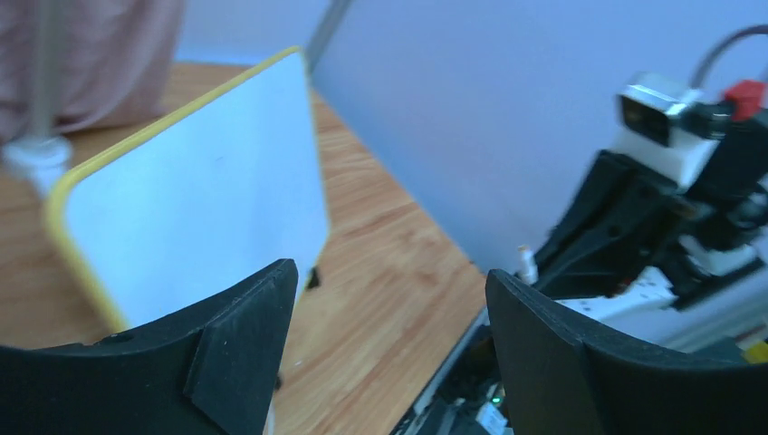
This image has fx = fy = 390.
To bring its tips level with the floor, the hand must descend 333 mm.
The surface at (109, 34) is 165 mm above the floor.
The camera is 428 mm above the floor.
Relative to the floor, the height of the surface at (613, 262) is 341 mm.
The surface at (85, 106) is 72 mm above the floor.
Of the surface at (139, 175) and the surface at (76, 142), the surface at (139, 175) is higher.
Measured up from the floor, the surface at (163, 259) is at 187 mm.
